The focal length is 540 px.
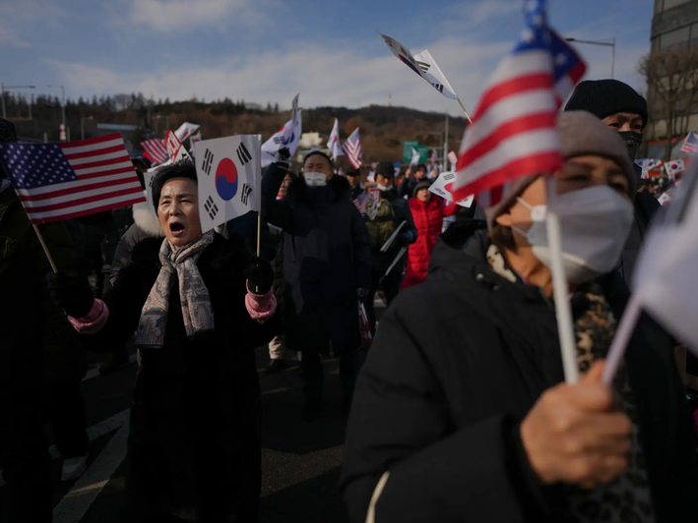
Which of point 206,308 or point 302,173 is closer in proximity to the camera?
point 206,308

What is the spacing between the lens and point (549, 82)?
0.90 meters

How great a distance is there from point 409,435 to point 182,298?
1.52 m

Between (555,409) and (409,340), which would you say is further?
(409,340)

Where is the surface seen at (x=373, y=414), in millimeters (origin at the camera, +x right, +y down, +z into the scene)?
(51, 318, 1118)

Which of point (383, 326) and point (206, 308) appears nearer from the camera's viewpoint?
point (383, 326)

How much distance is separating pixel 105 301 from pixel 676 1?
46.8 metres

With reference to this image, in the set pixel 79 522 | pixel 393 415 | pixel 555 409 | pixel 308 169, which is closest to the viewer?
pixel 555 409

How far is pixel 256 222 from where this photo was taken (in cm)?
513

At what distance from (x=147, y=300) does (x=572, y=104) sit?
7.28 ft

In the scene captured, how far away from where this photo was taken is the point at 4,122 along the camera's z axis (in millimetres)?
2778

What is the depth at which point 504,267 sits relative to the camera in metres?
1.23

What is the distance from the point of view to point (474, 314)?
116 cm

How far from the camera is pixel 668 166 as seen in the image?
15.1m

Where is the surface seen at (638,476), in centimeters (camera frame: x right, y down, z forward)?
(58, 43, 108)

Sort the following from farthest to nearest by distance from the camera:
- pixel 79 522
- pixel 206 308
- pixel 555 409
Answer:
pixel 79 522 → pixel 206 308 → pixel 555 409

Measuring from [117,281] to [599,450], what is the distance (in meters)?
2.23

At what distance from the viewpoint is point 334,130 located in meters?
10.2

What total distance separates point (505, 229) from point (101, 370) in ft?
17.2

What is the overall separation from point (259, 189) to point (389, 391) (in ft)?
6.70

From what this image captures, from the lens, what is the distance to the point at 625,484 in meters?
1.06

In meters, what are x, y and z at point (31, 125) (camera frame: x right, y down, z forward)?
(-46.39, -19.90, 78.39)

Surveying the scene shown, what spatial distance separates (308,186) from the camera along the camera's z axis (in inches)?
181
